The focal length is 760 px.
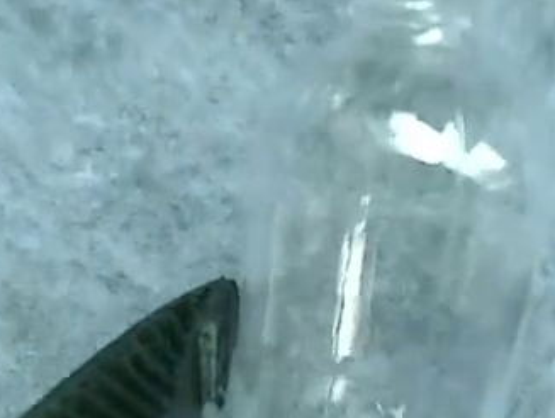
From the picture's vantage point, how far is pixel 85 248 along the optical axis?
0.137m

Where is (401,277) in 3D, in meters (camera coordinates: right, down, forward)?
(0.022, 0.012, 0.136)

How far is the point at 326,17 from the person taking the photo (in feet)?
0.385

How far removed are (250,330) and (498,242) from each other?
0.156ft

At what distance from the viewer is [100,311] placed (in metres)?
0.142

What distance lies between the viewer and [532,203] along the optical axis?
0.128 m

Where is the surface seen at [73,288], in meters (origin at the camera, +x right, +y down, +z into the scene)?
(-0.037, 0.014, 0.141)

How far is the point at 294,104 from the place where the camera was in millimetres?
123

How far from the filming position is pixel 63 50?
122 millimetres

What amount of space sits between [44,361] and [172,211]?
4.0 centimetres

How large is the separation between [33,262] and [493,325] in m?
0.083

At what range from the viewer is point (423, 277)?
135mm

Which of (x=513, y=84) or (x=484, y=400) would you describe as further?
(x=484, y=400)

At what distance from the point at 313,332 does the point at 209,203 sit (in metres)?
0.031

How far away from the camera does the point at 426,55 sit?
0.389ft

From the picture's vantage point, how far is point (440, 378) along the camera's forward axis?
5.67 inches

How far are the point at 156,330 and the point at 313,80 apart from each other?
1.79 inches

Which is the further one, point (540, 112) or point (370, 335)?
point (370, 335)

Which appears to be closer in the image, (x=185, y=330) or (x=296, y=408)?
(x=185, y=330)

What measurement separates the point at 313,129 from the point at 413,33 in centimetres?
2.2

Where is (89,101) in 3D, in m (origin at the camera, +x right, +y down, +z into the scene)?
(-0.031, -0.018, 0.125)
